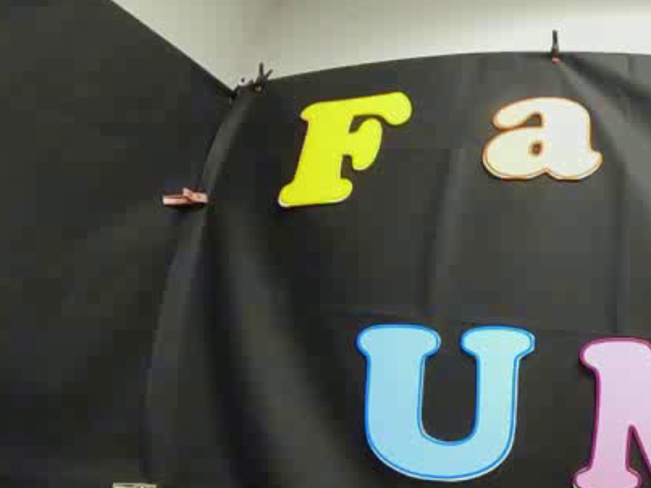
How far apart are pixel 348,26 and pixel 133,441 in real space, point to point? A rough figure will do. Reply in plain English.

I get 139 cm.

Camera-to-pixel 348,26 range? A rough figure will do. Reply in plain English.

It's 154 cm away.

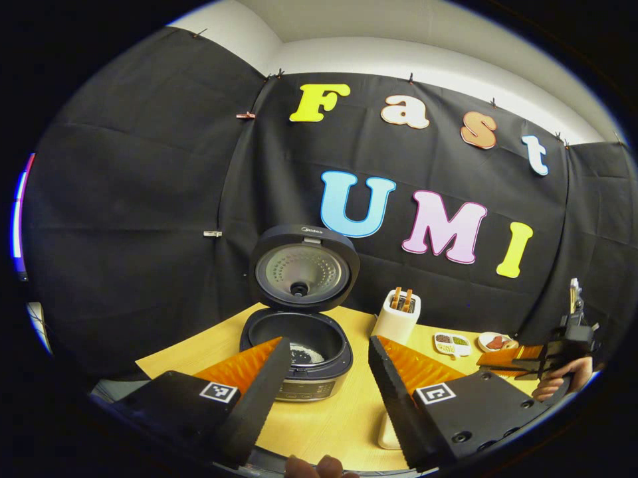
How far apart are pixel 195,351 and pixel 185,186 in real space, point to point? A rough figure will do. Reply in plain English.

I get 77 cm.

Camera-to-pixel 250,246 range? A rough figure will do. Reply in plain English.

It's 109 cm away.

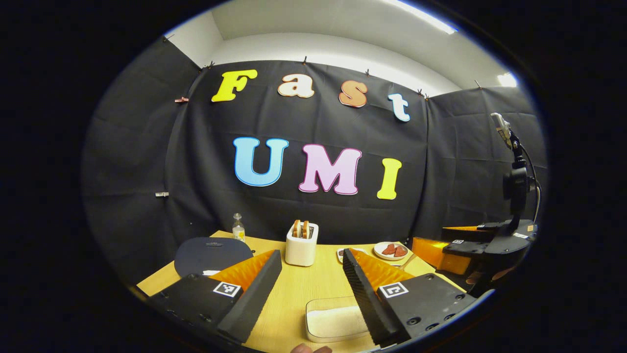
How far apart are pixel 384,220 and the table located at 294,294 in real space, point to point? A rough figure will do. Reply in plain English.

I get 80 cm.

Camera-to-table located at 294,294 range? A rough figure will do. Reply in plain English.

It's 40 cm away.

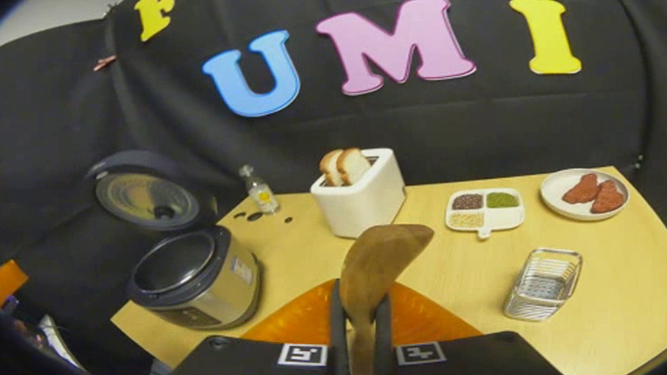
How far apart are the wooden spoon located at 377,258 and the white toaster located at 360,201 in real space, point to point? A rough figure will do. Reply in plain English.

I get 39 cm.

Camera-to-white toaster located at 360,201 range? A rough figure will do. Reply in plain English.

It's 50 cm away.

